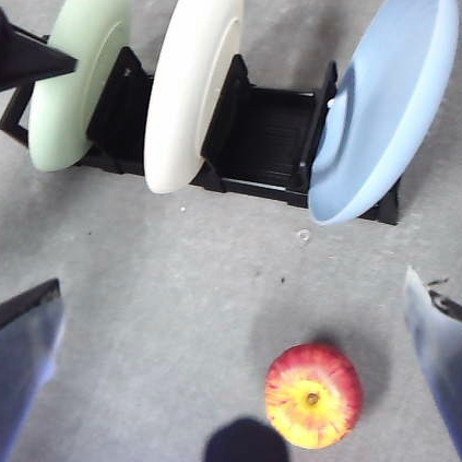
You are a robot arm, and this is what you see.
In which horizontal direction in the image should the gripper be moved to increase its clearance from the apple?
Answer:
left
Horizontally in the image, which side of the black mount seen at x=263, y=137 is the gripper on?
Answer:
left
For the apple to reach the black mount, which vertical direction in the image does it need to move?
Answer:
up
